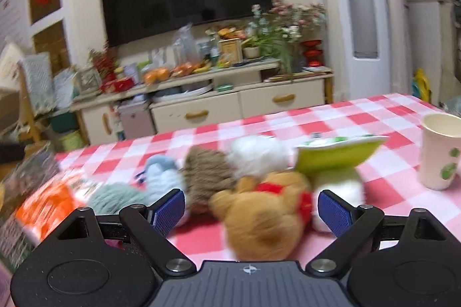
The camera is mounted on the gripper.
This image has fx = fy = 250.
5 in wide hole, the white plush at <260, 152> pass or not yep
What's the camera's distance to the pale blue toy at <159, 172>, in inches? approximately 10.7 in
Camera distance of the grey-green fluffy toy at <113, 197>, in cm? approximately 24.0 cm
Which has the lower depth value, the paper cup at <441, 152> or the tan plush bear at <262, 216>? the tan plush bear
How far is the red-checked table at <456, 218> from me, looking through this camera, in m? approximately 0.191 m
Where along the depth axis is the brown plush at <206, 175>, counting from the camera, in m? approximately 0.255 m
